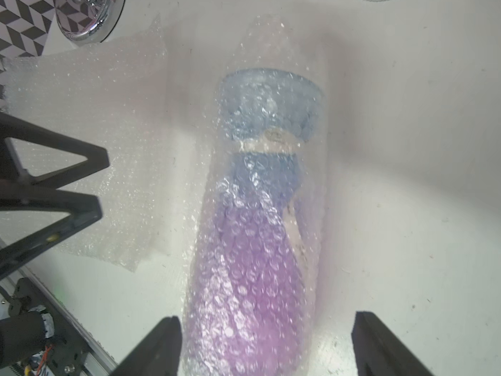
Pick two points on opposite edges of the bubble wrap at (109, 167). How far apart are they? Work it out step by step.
True span ~ 35.8 cm
Endpoints: (78, 48), (136, 265)
Span in the image = sqrt((136 - 78)**2 + (265 - 48)**2) = 225 px
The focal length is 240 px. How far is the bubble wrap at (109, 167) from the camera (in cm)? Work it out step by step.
Depth = focal length * true span / span in the image = 240 * 35.8 / 225 = 38.2 cm
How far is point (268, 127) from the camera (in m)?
0.18
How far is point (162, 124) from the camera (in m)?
0.33
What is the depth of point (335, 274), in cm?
23.4
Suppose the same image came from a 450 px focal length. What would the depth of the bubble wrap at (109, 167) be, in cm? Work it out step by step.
Depth = focal length * true span / span in the image = 450 * 35.8 / 225 = 71.6 cm
